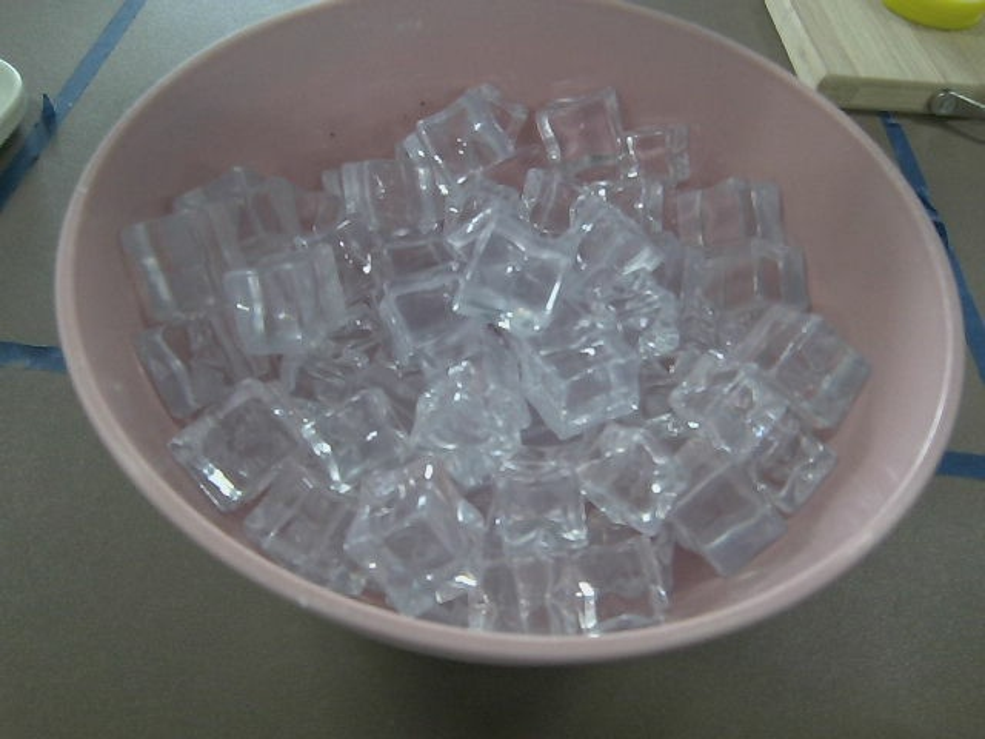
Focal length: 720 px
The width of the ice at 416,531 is 2.7 centimetres.
